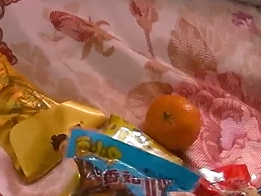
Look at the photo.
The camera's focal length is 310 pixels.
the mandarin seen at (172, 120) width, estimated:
38 mm
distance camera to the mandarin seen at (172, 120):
189 mm
